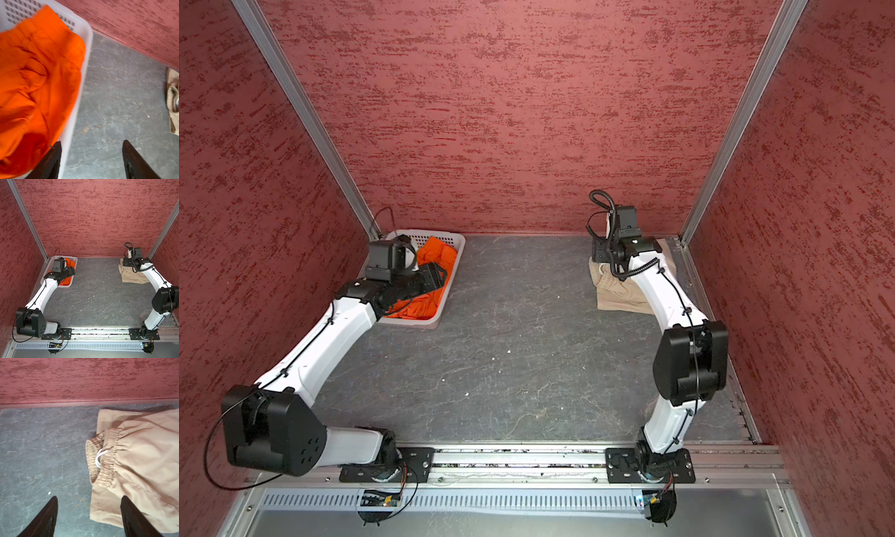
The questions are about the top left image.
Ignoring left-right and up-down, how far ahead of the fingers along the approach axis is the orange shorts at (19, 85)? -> 138 mm
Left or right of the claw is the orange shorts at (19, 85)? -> left
